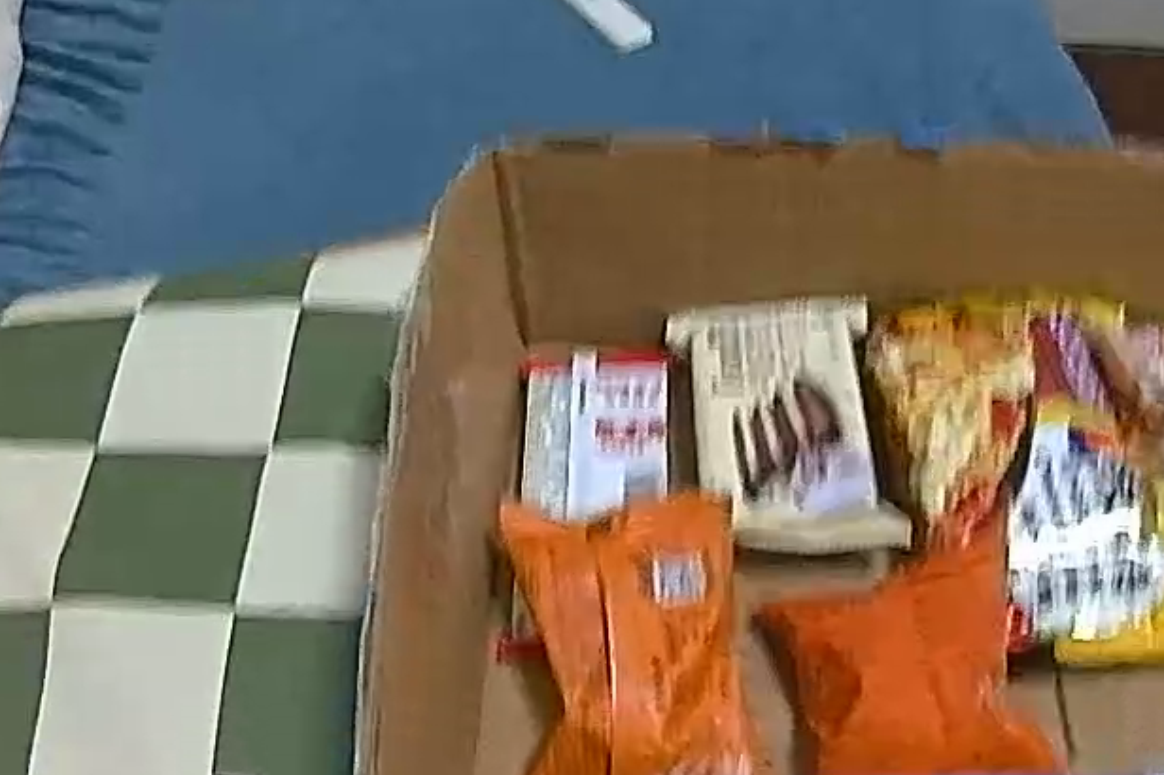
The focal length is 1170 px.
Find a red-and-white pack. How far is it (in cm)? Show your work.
Position in the image: (588, 431)
Opposite edges: (522, 434), (667, 434)
Size in pixels = 667 - 522 = 145 px
True size ≈ 5.4 cm
Depth = focal length · true size / size in pixels = 1170 · 5.4 / 145 = 43.6 cm
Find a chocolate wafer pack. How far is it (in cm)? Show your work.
Position in the image: (787, 422)
Opposite edges: (692, 448), (867, 418)
Size in pixels = √((867 - 692)² + (448 - 418)²) = 178 px
True size ≈ 6.3 cm
Depth = focal length · true size / size in pixels = 1170 · 6.3 / 178 = 41.4 cm
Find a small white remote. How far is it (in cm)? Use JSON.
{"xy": [601, 10], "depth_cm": 116.9}
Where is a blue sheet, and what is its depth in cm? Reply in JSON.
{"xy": [503, 34], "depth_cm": 113.9}
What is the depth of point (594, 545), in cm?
37.2
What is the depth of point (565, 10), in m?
1.165
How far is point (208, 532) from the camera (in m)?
0.407
